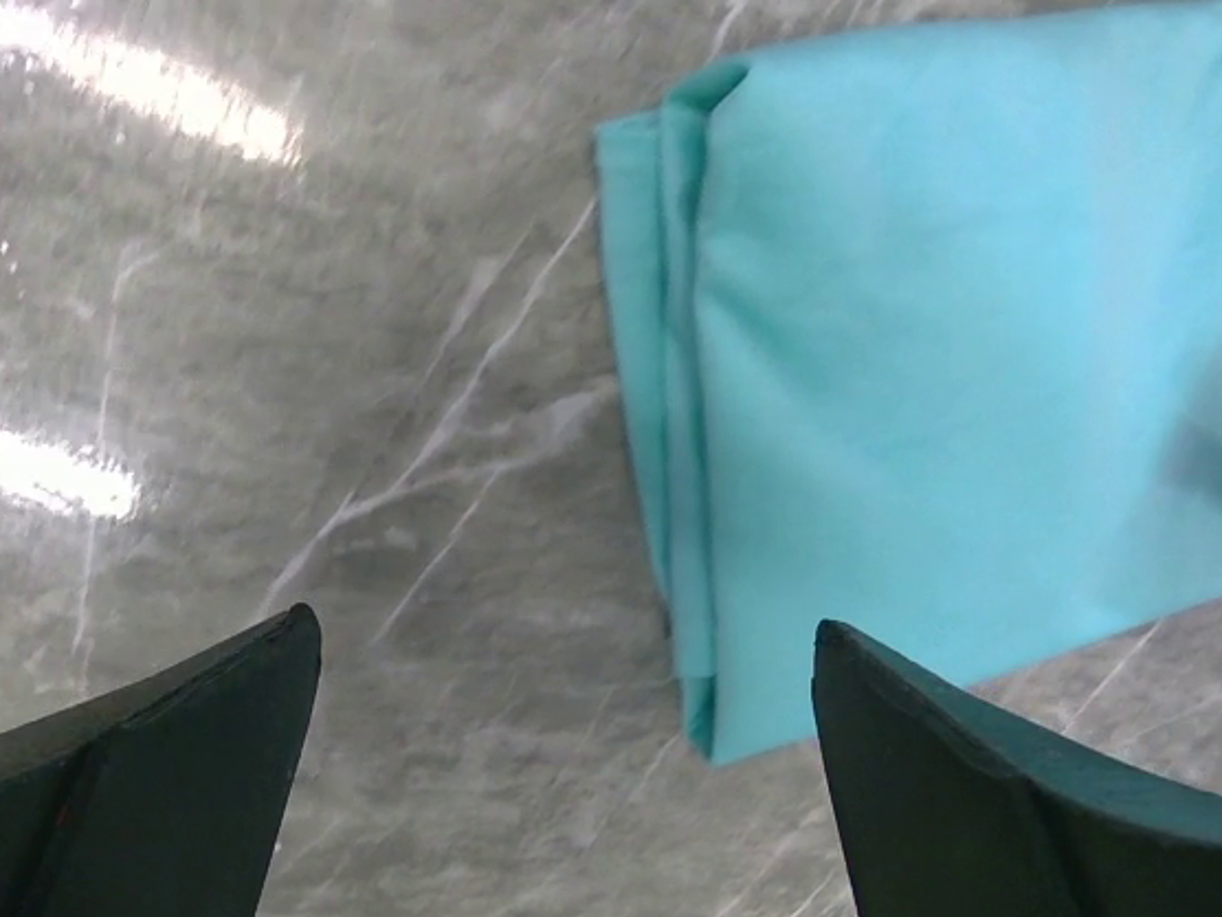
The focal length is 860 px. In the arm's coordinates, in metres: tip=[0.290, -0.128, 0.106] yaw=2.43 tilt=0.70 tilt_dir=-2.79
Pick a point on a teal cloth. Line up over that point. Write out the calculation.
Teal cloth: at (943, 275)
Spot straight below the gripper: (443, 507)
Offset right in the picture ≈ 0.125 m
Offset up in the picture ≈ 0.062 m
Picture right, in the arm's axes = (cos(yaw), sin(yaw)) = (cos(2.43), sin(2.43)) = (-0.757, 0.653)
Picture up, in the arm's axes = (-sin(yaw), cos(yaw)) = (-0.653, -0.757)
Move = offset right × picture right + offset up × picture up = 0.125 × (-0.757, 0.653) + 0.062 × (-0.653, -0.757) = (-0.135, 0.035) m
Goal = tip + move = (0.290, -0.128) + (-0.135, 0.035) = (0.155, -0.093) m
Length of the move = √((-0.135)² + 0.035²) = 0.139 m
Lined up to begin with (within 0.02 m)? 0.139 ≥ 0.02, so no
